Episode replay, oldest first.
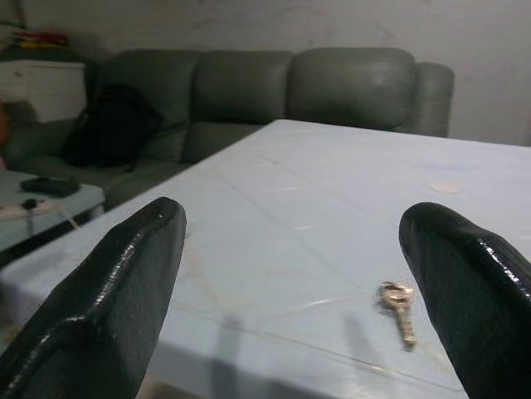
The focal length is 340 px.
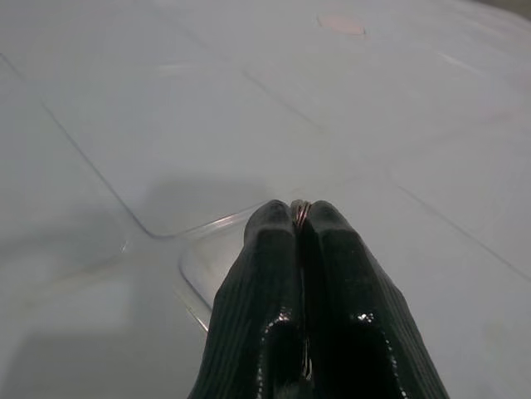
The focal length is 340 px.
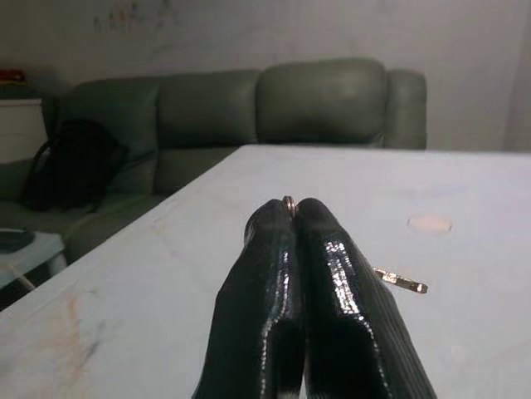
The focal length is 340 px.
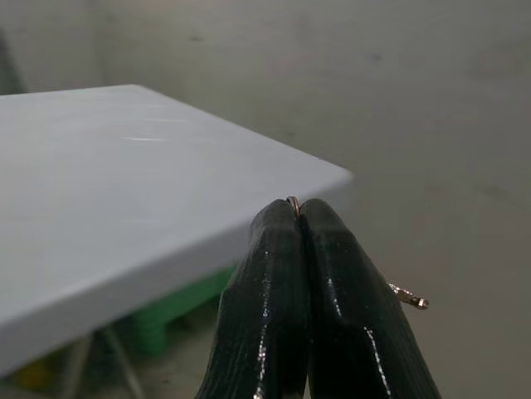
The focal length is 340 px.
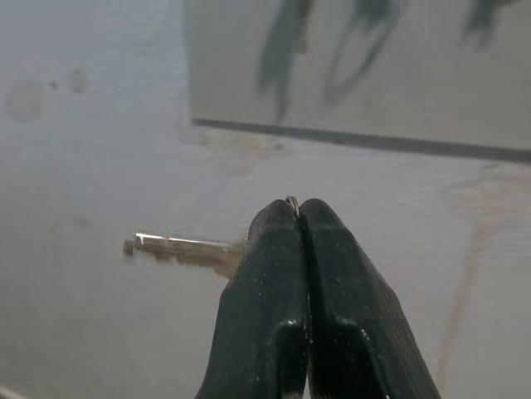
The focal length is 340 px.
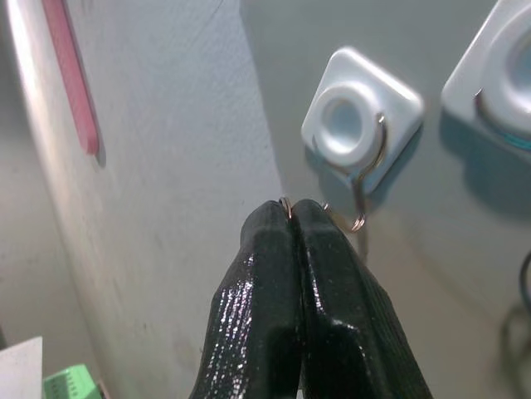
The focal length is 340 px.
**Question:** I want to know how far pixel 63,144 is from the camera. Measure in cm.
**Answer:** 81.4 cm

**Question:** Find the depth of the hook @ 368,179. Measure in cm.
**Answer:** 11.6 cm

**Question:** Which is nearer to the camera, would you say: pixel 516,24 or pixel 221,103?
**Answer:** Pixel 516,24

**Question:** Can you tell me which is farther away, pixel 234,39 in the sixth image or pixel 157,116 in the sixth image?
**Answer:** Pixel 157,116 in the sixth image

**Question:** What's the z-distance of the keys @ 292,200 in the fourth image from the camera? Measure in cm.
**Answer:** 10.0 cm

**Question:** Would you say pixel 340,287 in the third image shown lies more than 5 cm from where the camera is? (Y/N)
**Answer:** Y

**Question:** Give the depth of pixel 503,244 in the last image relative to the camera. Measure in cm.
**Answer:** 8.8 cm

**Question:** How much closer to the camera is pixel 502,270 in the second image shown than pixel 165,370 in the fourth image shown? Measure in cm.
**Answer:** 78.6 cm

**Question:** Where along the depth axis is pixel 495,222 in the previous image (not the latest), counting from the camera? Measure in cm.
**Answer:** 27.3 cm

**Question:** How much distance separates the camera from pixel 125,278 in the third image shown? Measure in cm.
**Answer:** 33.8 cm

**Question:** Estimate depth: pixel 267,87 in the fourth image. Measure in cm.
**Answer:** 83.6 cm

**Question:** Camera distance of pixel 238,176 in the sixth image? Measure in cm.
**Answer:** 19.7 cm

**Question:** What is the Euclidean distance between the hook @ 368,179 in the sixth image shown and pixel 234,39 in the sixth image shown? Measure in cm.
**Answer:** 10.4 cm

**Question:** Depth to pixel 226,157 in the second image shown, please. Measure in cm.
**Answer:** 16.1 cm

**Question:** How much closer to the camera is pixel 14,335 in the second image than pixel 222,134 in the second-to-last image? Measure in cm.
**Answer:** 24.1 cm

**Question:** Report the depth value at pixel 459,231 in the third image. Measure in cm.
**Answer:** 39.8 cm

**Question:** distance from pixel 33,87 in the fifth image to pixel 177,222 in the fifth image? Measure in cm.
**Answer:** 23.6 cm

